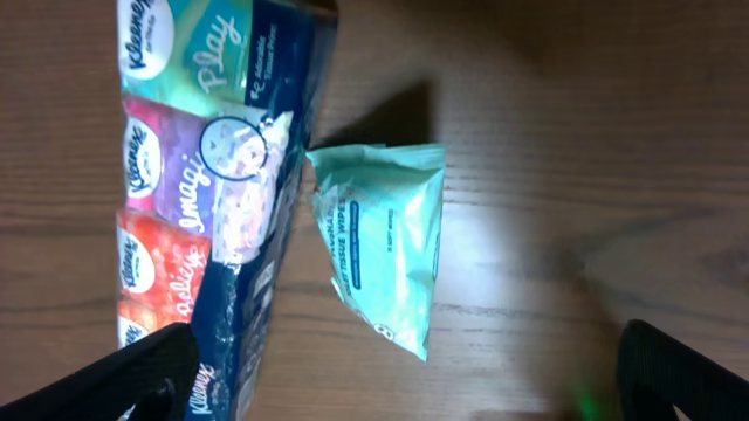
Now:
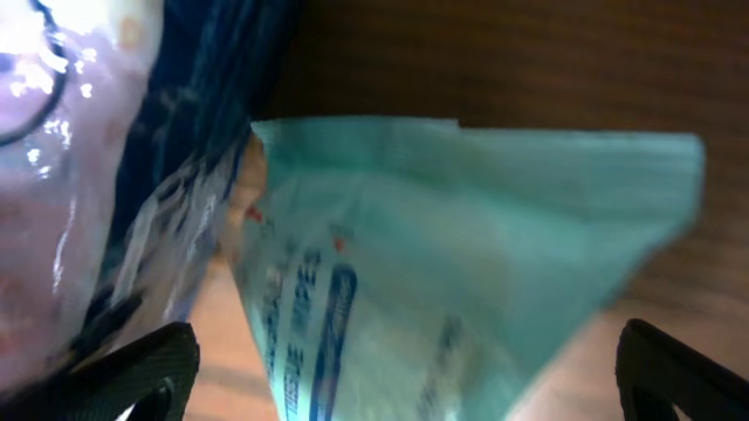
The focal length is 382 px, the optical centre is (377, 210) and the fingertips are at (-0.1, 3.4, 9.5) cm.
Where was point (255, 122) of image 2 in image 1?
[307, 151]
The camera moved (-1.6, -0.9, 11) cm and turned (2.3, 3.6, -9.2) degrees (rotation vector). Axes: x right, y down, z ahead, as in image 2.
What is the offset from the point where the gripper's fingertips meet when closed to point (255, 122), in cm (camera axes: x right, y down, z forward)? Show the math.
Match in image 1: (307, 151)
Lens distortion: small
Without the rotation = (307, 151) rotated by (-2.3, -3.6, 9.2) degrees = (292, 153)
Shift in x = 292 − 255 = 37 px
Pixels from centre = 292 − 377 = -85 px
Depth = (focal length × move right − pixels from centre × move ahead) / shift = (382 × (-1.6) − (-85) × 11) / 37 = (-611.2 − (-935)) / 37 = 323.8 / 37 = 8.8 cm
Right of the camera = (x − centre x) × depth / focal length = (255 − 377) × 8.8 / 382 = -2.8 cm
Down from the camera = (y − centre y) × depth / focal length = (122 − 210) × 8.8 / 382 = -2.0 cm
From the fingertips = (right, down, depth) − fingertips = (-2.8, -2.0, 8.8) − (-0.1, 3.4, 9.5) = (-2.7, -5.4, -0.7) cm
Between the fingers? no
